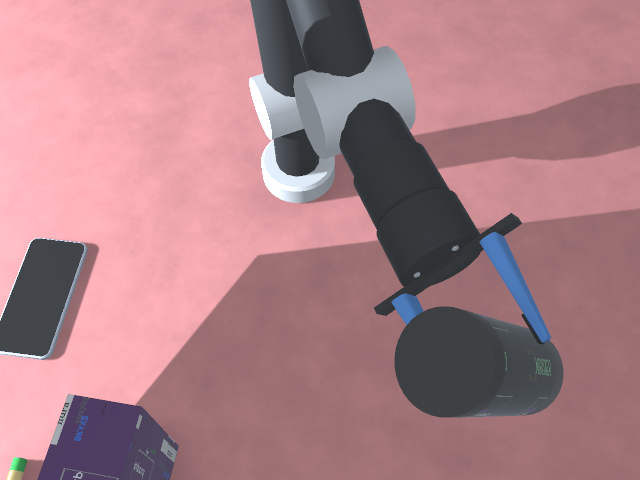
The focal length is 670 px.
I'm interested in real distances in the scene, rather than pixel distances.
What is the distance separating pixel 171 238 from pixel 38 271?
164mm

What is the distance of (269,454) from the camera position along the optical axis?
2.361 feet

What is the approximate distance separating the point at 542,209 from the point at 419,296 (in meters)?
0.205

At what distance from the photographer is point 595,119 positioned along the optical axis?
930 millimetres

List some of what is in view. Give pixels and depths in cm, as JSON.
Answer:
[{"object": "bottle", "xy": [475, 366], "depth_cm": 36.2}]

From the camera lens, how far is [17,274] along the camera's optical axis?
0.822m

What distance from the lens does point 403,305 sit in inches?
19.05

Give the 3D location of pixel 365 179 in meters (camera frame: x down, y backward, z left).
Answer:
(-0.045, -0.504, -0.034)

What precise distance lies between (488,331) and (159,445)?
0.409 metres

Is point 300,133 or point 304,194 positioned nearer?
point 300,133

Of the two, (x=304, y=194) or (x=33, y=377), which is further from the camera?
(x=304, y=194)

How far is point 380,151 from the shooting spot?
500mm

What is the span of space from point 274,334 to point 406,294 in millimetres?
327

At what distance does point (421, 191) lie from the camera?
48.0 centimetres

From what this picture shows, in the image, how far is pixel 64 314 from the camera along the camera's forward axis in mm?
796

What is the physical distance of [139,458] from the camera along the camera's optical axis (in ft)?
1.964

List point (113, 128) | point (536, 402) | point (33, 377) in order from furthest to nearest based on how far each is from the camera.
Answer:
point (113, 128)
point (33, 377)
point (536, 402)

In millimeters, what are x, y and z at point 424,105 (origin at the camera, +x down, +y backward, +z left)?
(-189, -947, -147)
